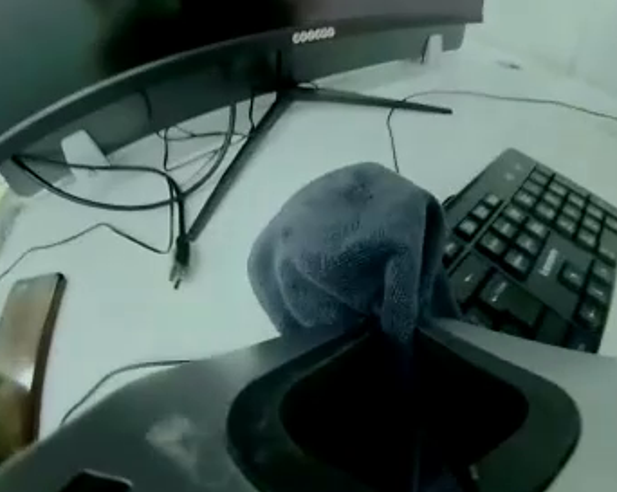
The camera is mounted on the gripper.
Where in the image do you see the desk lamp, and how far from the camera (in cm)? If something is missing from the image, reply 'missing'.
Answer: missing
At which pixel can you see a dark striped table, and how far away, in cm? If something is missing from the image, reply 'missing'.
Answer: missing
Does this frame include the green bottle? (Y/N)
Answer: N
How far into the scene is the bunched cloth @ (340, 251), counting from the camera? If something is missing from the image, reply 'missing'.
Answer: 10.5cm
